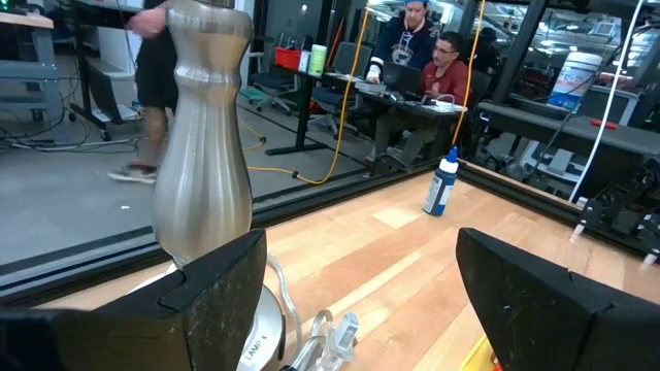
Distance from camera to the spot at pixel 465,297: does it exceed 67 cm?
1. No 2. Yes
1
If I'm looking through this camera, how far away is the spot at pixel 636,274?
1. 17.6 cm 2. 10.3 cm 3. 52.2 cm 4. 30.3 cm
3
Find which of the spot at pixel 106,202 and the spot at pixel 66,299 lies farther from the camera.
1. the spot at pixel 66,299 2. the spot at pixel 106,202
2
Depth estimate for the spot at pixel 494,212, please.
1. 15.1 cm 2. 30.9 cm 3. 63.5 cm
3
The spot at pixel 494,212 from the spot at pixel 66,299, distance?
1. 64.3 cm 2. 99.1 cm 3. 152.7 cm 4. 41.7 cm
1
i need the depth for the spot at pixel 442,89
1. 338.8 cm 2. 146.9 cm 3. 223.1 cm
3
